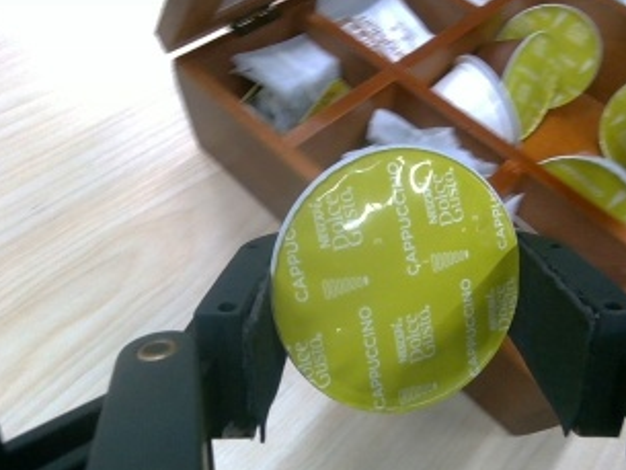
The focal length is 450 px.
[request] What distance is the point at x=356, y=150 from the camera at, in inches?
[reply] 7.4 inches
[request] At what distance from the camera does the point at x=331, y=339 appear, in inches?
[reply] 3.2 inches
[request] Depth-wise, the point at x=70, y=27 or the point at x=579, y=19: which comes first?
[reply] the point at x=579, y=19
